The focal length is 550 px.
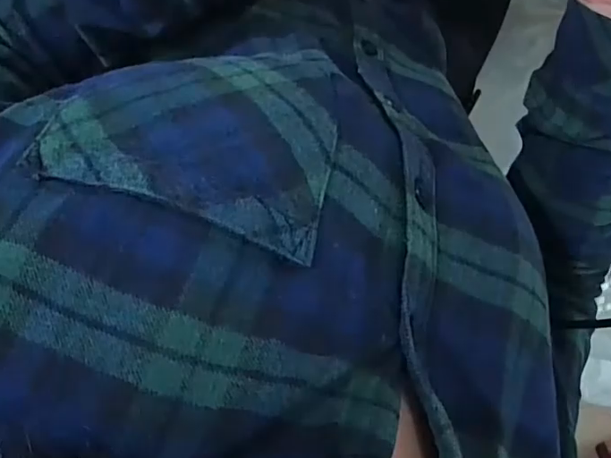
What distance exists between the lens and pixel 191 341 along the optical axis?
0.146 meters

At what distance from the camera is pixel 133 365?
0.138 m

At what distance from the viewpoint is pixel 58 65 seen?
0.244 m

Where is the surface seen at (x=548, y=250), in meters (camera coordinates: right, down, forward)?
(0.165, 0.020, 0.346)

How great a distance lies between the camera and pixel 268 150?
0.570 ft

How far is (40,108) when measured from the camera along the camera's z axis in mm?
176

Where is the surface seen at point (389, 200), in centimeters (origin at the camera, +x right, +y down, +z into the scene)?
(3.0, -1.0, 19.7)

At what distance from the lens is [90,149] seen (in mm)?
158

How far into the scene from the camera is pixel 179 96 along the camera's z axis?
0.180 m

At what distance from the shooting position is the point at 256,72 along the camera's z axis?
0.200 m

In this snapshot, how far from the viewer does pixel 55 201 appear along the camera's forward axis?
5.78 inches
